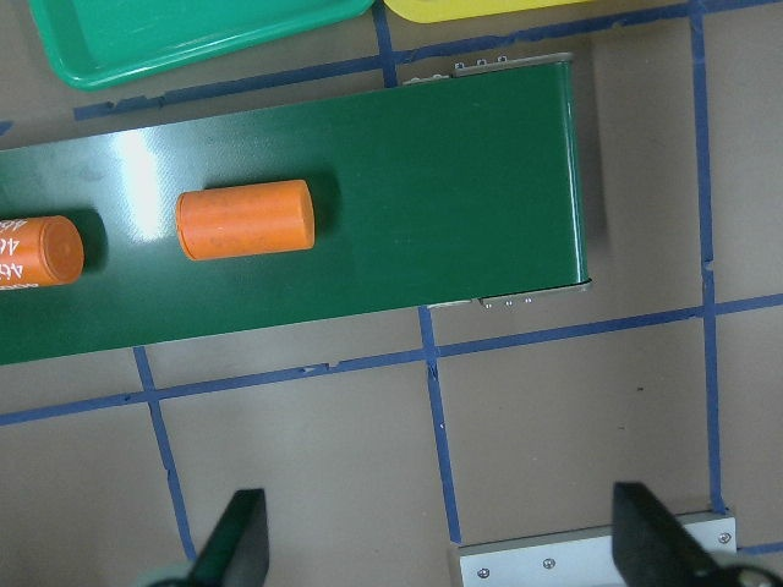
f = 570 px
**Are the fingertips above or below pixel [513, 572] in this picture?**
above

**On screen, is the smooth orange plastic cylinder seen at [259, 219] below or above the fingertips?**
above

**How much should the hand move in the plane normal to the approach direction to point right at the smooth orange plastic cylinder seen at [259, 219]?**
98 mm to the left and 82 mm up

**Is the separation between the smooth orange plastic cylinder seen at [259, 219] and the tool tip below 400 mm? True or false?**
true

